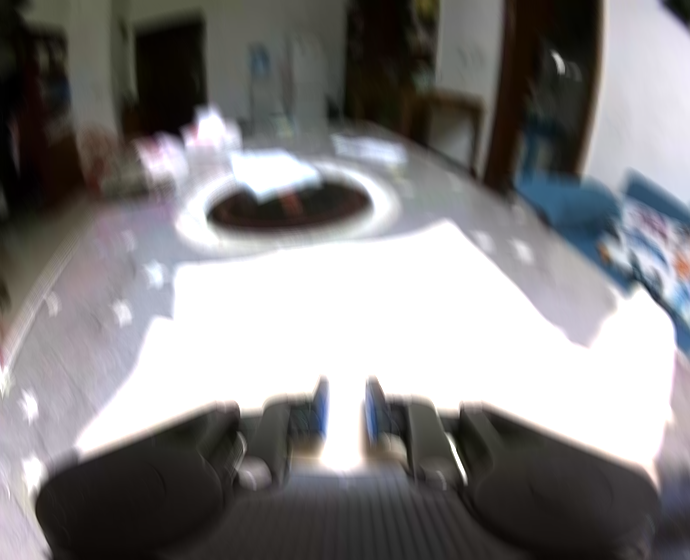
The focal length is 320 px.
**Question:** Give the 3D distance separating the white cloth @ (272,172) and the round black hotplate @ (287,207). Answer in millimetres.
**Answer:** ~137 millimeters

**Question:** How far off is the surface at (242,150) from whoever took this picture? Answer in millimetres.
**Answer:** ~641 millimeters

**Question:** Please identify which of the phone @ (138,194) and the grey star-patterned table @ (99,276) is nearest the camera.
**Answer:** the grey star-patterned table

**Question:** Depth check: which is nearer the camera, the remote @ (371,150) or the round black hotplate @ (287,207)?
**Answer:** the round black hotplate

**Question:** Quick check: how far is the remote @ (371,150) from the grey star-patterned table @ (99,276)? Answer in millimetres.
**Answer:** ~539 millimeters

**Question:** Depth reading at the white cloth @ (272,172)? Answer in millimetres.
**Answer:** ~494 millimeters

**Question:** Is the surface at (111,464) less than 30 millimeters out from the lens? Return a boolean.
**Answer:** false

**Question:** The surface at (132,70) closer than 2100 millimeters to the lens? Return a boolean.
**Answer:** false

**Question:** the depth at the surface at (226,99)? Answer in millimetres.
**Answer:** ~3573 millimeters

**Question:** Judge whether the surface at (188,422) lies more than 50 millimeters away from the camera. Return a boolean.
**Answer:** true

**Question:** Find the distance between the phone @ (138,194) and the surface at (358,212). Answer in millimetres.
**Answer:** ~382 millimeters

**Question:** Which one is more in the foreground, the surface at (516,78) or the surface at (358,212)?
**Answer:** the surface at (358,212)

